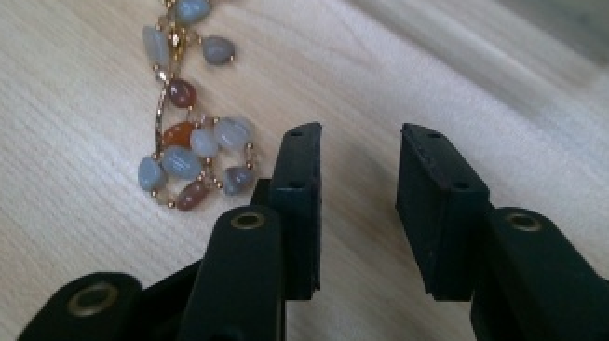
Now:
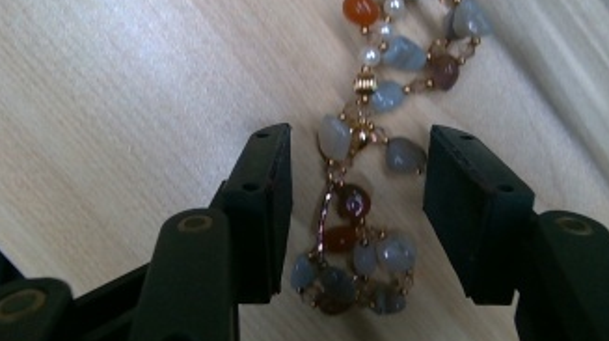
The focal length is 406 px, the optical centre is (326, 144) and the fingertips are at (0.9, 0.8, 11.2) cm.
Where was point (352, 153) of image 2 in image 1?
[176, 59]
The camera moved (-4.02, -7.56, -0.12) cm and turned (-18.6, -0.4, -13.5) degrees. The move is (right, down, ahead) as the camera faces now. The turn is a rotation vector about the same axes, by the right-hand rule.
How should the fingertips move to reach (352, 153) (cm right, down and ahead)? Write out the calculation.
Same point in image 1: (176, 59)
Lens distortion: small
With the camera's turn undone = (176, 59) rotated by (18.6, 0.4, 13.5) degrees = (201, -133)
Shift in y = -133 - 153 = -286 px
Pixels from centre = -133 - 144 = -277 px
Depth = (focal length * move down - pixels from centre * move ahead) / shift = (406 * (-7.56) - (-277) * (-0.12)) / (-286) = (-3069.36 - 33.24) / (-286) = -3102.6 / (-286) = 10.8 cm
Right of the camera = (x - centre x) * depth / focal length = (352 - 326) * 10.8 / 406 = 0.7 cm
Down from the camera = (y - centre y) * depth / focal length = (153 - 144) * 10.8 / 406 = 0.2 cm
From the fingertips = (right, down, depth) - fingertips = (0.7, 0.2, 10.8) - (0.9, 0.8, 11.2) = (-0.2, -0.6, -0.4) cm
Between the fingers? yes
